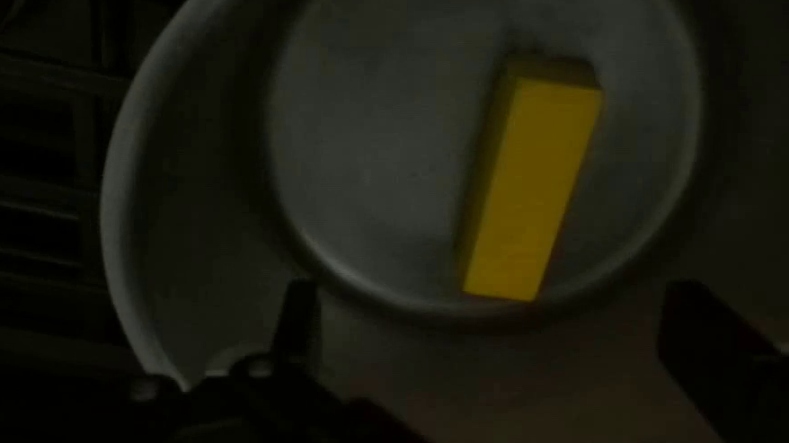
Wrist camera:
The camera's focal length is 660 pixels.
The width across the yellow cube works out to 36mm.
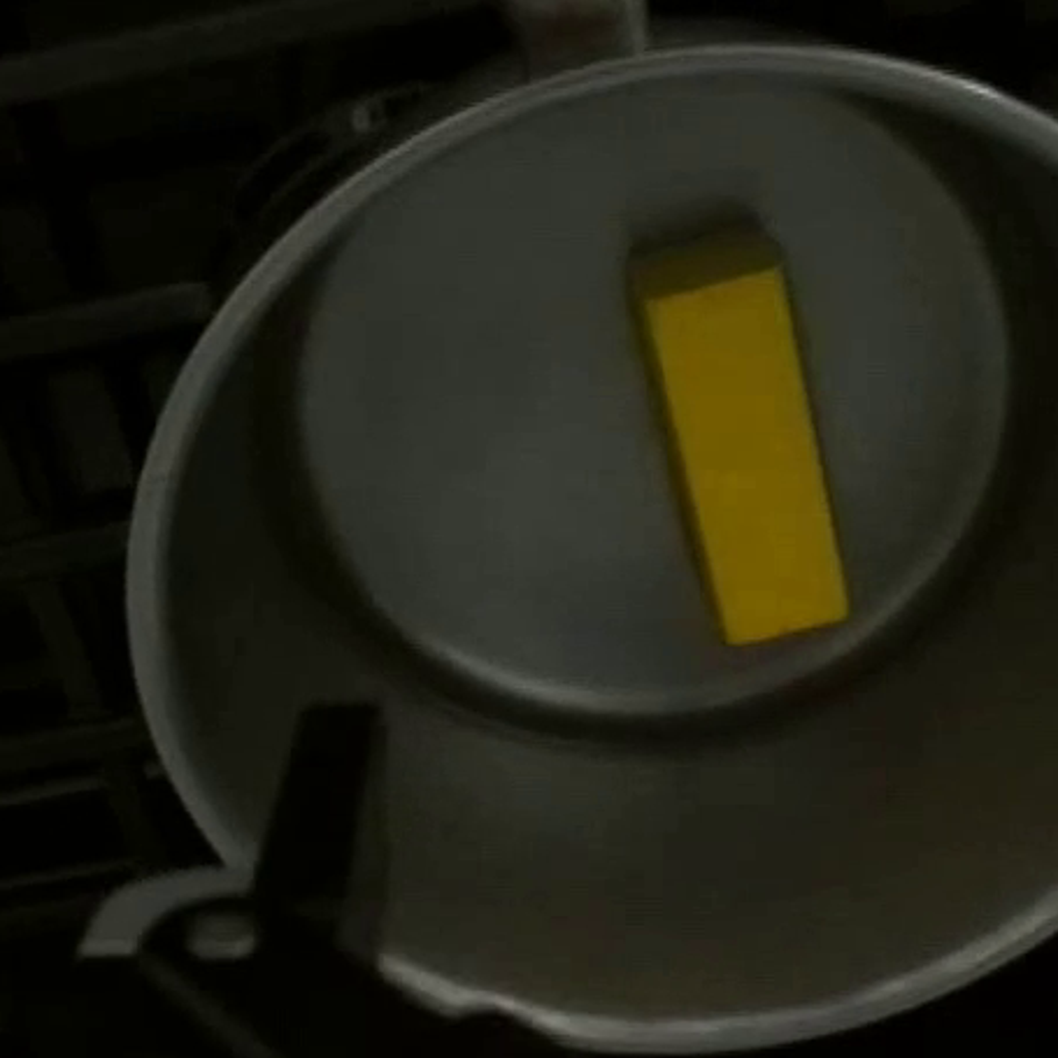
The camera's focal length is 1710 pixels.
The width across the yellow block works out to 29mm.
